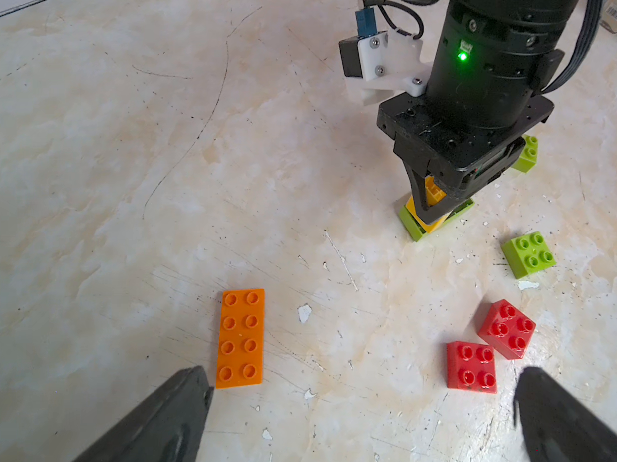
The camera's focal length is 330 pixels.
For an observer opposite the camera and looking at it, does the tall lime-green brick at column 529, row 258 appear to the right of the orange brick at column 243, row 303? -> no
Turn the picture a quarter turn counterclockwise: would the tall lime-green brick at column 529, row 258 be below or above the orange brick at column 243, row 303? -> above
